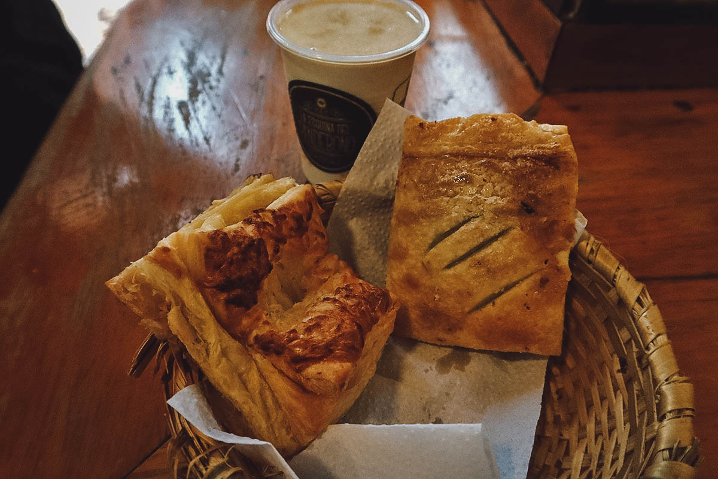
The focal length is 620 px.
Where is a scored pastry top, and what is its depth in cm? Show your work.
Position in the image: (484, 233)
Opposite edges: (480, 346), (488, 114)
Size in pixels = √((488 − 480)² + (346 − 114)²) = 232 px
True size ≈ 11.4 cm
Distance = focal length × true size ÷ size in pixels = 620 × 11.4 ÷ 232 = 30.5 cm
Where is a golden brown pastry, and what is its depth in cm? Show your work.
Position in the image: (265, 312)
Opposite edges: (191, 224), (344, 409)
Size in pixels = √((344 − 191)² + (409 − 224)²) = 240 px
True size ≈ 10.3 cm
Distance = focal length × true size ÷ size in pixels = 620 × 10.3 ÷ 240 = 26.6 cm
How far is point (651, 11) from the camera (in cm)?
45.5
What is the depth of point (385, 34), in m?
0.346
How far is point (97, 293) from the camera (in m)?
0.338
